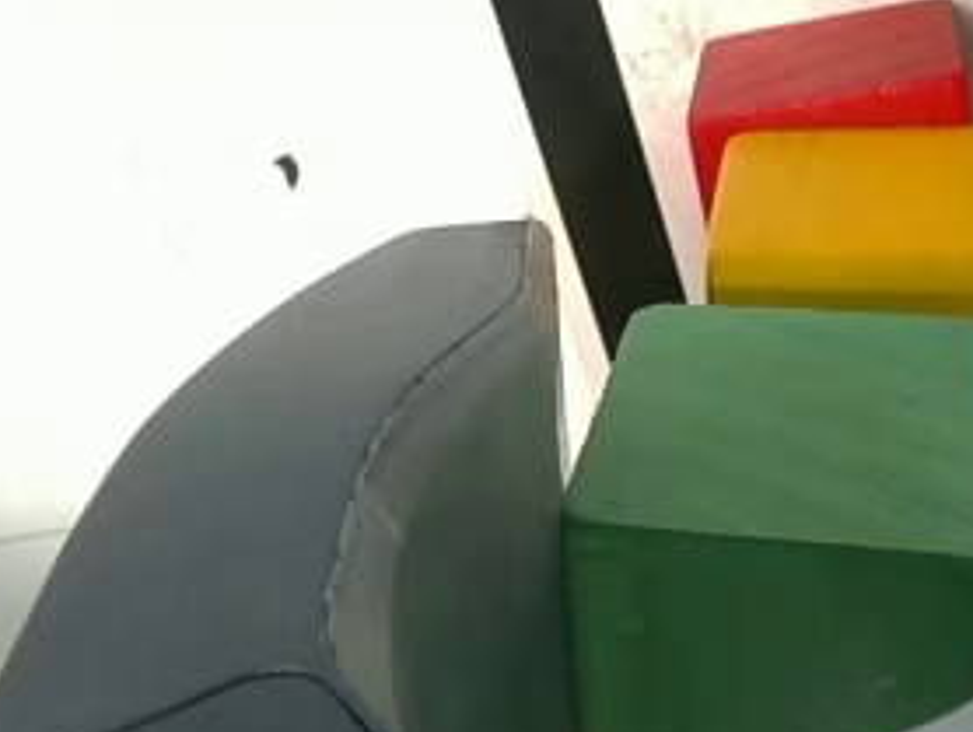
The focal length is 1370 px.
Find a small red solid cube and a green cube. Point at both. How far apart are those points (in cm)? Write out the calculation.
Small red solid cube: pixel (883, 64), depth ≈ 19.9 cm
Green cube: pixel (789, 499), depth ≈ 12.1 cm
Difference in the image plane ≈ 6.2 cm
Depth difference = 19.9 - 12.1 = 7.8 cm
Total distance = √(difference in the image plane² + depth difference²) = √(6.2² + 7.8²) = 10.0 cm
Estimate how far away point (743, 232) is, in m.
0.173
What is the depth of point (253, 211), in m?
0.263
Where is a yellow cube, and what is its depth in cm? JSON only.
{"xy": [845, 218], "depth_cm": 17.1}
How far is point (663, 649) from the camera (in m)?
0.125
